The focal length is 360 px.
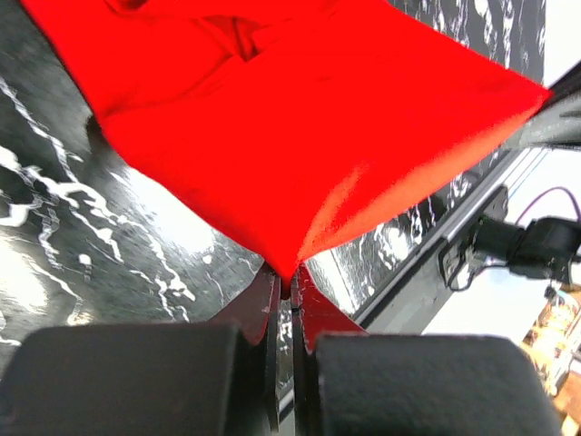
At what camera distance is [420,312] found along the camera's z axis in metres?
0.540

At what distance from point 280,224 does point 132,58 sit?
6.01 inches

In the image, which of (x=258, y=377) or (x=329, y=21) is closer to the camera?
(x=258, y=377)

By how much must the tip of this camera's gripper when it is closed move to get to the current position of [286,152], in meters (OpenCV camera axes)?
(-0.001, -0.056, 0.037)

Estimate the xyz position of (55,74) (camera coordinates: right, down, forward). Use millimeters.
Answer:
(-136, -84, 202)

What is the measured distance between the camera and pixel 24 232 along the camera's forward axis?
21.2 cm

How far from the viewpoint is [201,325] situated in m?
0.034

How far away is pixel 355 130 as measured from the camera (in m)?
0.196

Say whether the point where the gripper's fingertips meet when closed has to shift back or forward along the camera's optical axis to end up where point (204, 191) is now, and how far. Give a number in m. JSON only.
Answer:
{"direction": "forward", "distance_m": 0.024}

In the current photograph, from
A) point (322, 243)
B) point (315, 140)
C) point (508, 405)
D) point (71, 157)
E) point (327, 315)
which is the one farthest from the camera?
point (71, 157)

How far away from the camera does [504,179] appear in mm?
597

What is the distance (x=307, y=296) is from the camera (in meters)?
0.100

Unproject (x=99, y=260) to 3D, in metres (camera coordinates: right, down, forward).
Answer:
(-0.133, 0.027, 0.243)

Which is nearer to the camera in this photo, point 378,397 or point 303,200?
point 378,397

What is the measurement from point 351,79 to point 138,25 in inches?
5.33

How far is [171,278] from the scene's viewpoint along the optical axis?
0.280 metres

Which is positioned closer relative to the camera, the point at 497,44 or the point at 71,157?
the point at 71,157

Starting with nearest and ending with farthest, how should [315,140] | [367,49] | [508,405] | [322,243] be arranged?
[508,405] → [322,243] → [315,140] → [367,49]

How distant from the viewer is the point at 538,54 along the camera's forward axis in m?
0.560

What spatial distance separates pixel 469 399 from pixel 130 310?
0.913 ft

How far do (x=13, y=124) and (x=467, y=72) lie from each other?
271 mm

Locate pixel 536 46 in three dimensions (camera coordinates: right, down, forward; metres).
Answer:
(0.382, -0.273, 0.548)

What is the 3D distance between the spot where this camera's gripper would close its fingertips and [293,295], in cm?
4.6

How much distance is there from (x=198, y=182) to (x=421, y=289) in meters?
0.438

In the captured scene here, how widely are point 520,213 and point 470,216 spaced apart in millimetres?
213

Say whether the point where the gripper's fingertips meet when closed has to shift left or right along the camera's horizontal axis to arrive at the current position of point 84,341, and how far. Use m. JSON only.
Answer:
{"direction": "left", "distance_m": 0.017}

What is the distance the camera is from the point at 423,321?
554 mm
